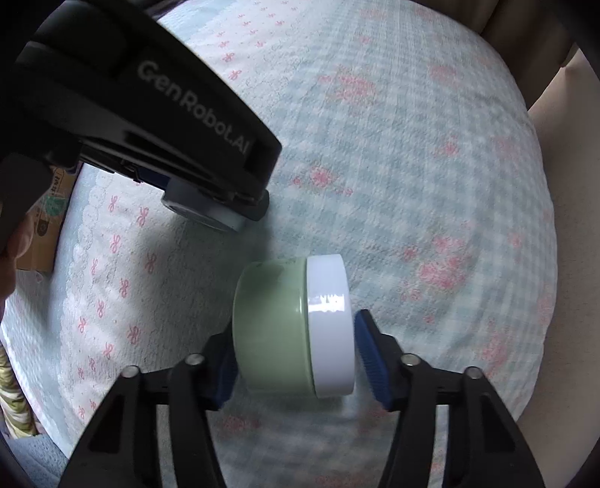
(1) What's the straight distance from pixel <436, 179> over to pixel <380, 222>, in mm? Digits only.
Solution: 58
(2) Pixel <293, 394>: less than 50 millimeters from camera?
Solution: Nope
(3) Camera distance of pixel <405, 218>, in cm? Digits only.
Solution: 13.7
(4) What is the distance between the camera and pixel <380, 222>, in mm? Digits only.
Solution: 138
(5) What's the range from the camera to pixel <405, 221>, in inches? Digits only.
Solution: 5.4
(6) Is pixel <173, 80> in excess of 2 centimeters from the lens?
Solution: Yep
